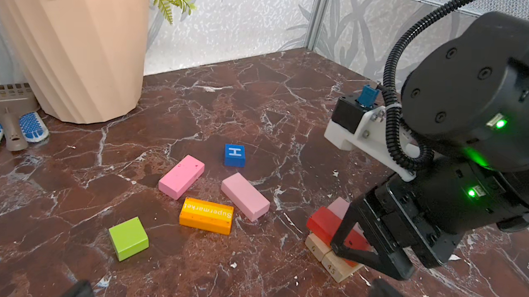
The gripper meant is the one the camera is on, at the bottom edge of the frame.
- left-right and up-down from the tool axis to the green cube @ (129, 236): left by 0.10 m; down by 0.12 m
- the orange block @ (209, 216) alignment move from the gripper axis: left by 0.02 m; down by 0.13 m
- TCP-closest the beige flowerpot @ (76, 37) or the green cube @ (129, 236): the green cube
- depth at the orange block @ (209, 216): 0.31 m
